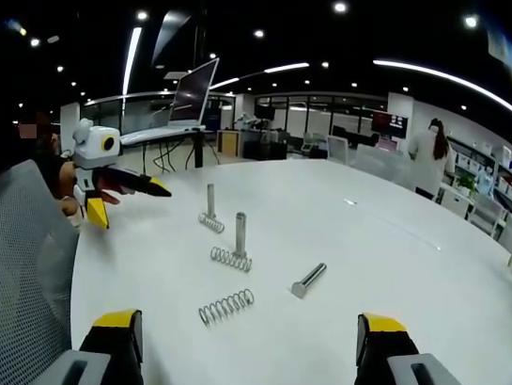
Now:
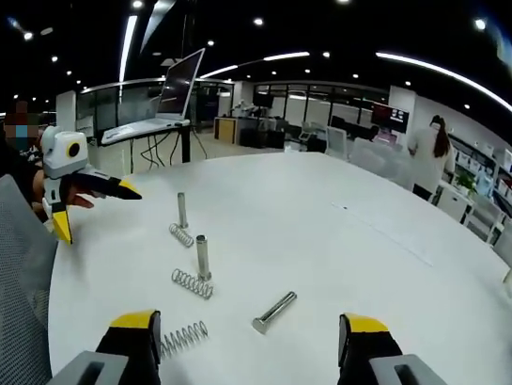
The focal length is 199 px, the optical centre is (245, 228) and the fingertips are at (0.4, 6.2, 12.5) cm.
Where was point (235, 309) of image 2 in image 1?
[273, 279]
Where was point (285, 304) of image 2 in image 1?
[319, 271]
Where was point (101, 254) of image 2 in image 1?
[132, 242]
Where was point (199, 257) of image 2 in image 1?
[237, 235]
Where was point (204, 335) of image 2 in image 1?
[249, 301]
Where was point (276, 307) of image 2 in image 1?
[312, 273]
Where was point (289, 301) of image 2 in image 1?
[321, 269]
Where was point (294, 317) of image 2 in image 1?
[325, 286]
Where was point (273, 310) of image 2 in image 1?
[310, 276]
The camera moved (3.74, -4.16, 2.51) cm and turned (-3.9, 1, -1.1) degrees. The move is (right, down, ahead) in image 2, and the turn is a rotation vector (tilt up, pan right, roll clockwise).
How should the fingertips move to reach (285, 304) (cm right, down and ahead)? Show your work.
In image 1: (319, 271)
Lens distortion: small
Corrected for the turn = (319, 271) rotated by (3.9, -1, 1.1) degrees = (313, 258)
Parallax in y = 258 - 304 = -46 px
Pixels from centre = 258 - 228 = 30 px
Depth = (focal length * move down - pixels from centre * move ahead) / parallax = (199 * (-4.16) - 30 * 2.51) / (-46) = (-827.84 - 75.3) / (-46) = -903.14 / (-46) = 19.6 cm
Right of the camera ≈ 4.1 cm
Down from the camera ≈ 7.9 cm
Offset = (right, down, depth) - fingertips = (4.1, 7.9, 19.6) - (0.4, 6.2, 12.5) = (3.7, 1.7, 7.1) cm
If I closed now, would that point be between the fingertips? no
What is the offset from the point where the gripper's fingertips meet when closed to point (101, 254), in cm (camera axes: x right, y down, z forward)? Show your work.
In image 1: (132, 242)
Lens distortion: too large to triangulate
Depth by eye ≈ 24.1 cm
Right of the camera ≈ -21.7 cm
Down from the camera ≈ 3.9 cm
Offset = (right, down, depth) - fingertips = (-21.7, 3.9, 24.1) - (0.4, 6.2, 12.5) = (-22.1, -2.3, 11.6) cm
If I closed now, would that point be between the fingertips? no
